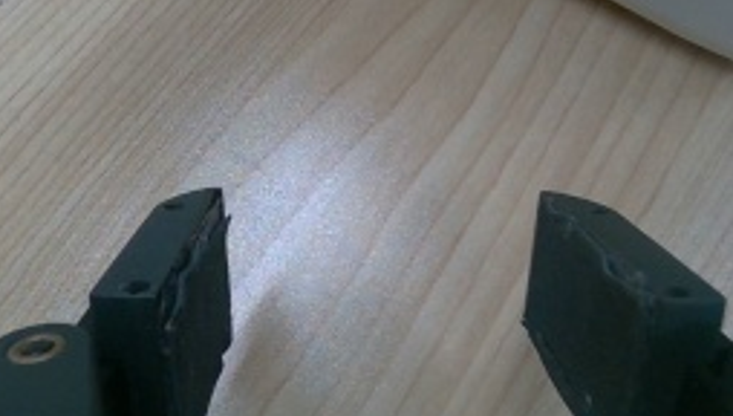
Q1. Could you check if the spot at pixel [327, 382] is closer to the camera than 7 cm?
A1. No.

Q2. What's the depth of the spot at pixel [229, 151] in this frame? Roughly is fine. Tell me briefly.
A2. Approximately 14 cm.

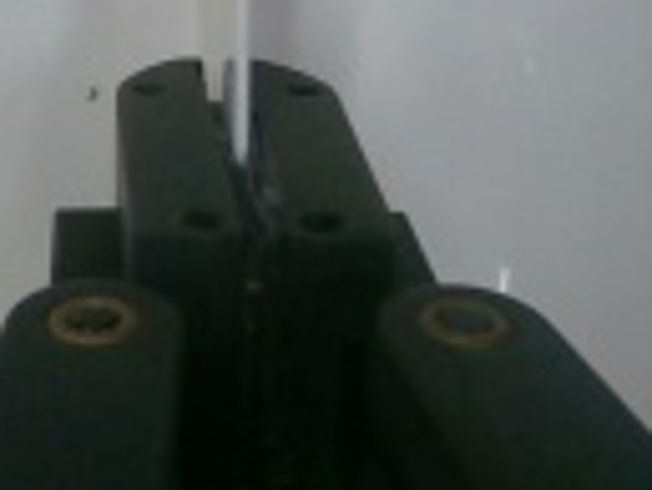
Q3. Could you check if the spot at pixel [629, 83] is closer to the camera than 39 cm?
A3. Yes.

Q4. What's the depth of the spot at pixel [310, 330] in this frame? Roughly is fine. Tell me briefly.
A4. Approximately 9 cm.

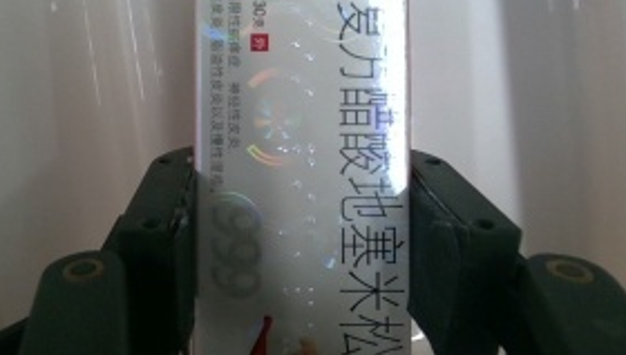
Q5. Could you check if the spot at pixel [249, 146] is closer to the camera than 4.9 cm?
A5. No.

Q6. What's the depth of the spot at pixel [320, 177] in this frame? Roughly is fine. Tell me briefly.
A6. Approximately 9 cm.

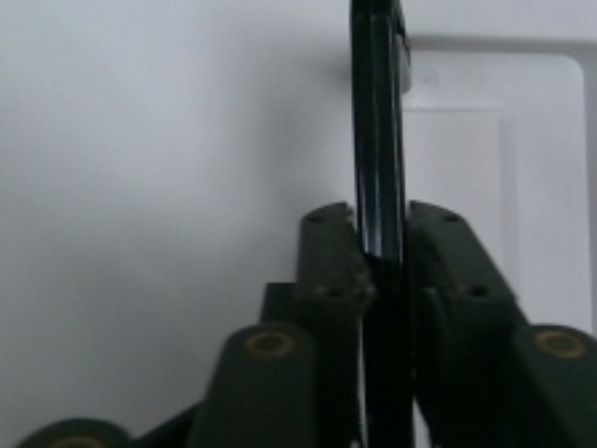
Q7. Could you check if the spot at pixel [158, 44] is closer to the camera than 5 cm?
A7. No.

Q8. What's the depth of the spot at pixel [379, 76] in this frame? Roughly is fine. Tell me briefly.
A8. Approximately 8 cm.

